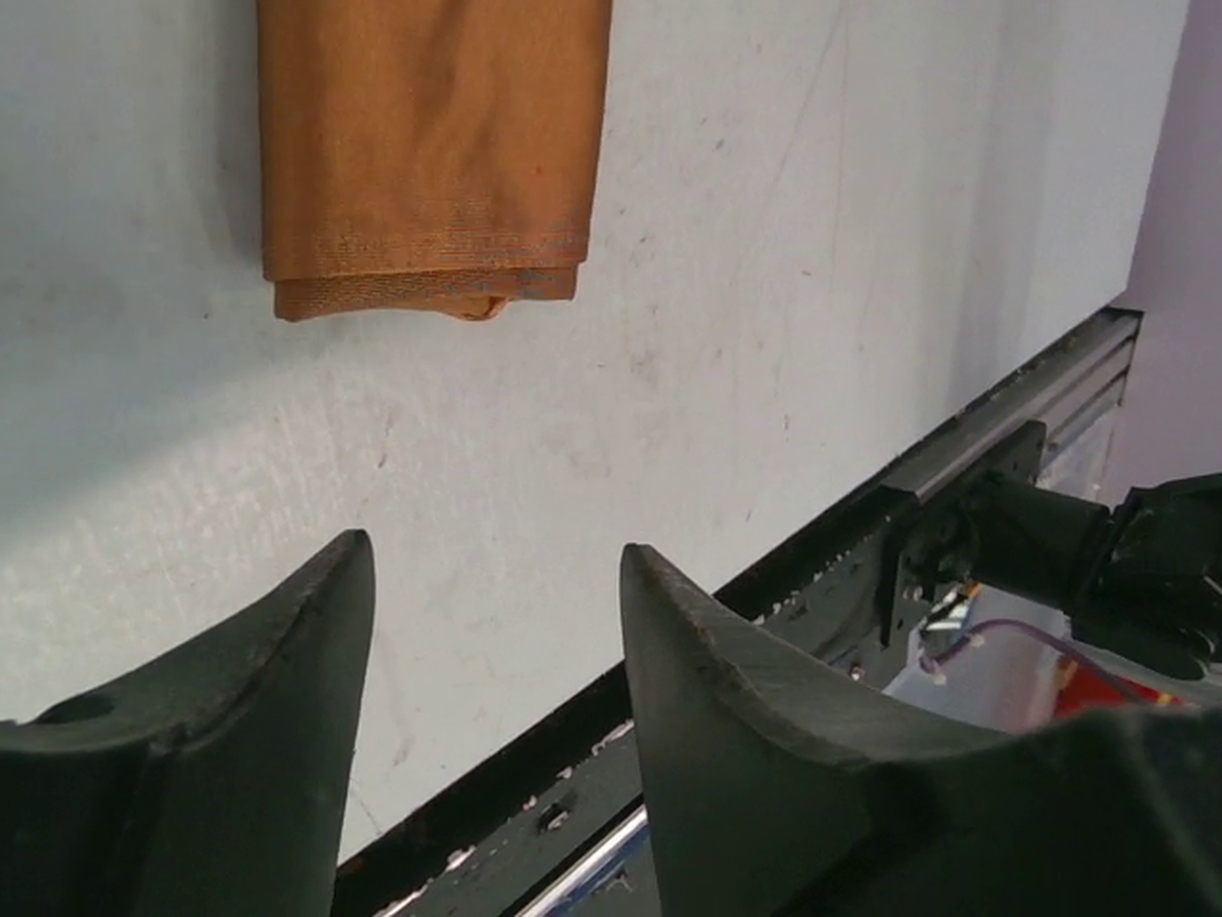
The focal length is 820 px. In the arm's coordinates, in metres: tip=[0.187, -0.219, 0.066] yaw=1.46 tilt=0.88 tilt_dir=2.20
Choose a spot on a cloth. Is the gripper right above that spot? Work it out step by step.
Cloth: at (434, 96)
Spot straight below the gripper: (324, 476)
Error right in the image ~ 0.020 m
Error up in the image ~ 0.081 m
Image right, in the arm's axes = (cos(yaw), sin(yaw)) = (cos(1.46), sin(1.46)) = (0.111, 0.994)
Image up, in the arm's axes = (-sin(yaw), cos(yaw)) = (-0.994, 0.111)
Move = error right * image right + error up * image up = 0.020 * (0.111, 0.994) + 0.081 * (-0.994, 0.111) = (-0.078, 0.029) m
New position = tip + move = (0.187, -0.219) + (-0.078, 0.029) = (0.109, -0.190) m
Length of the move = sqrt((-0.078)**2 + 0.029**2) = 0.083 m
Lined up (within 0.02 m)? 0.083 >= 0.02, so no
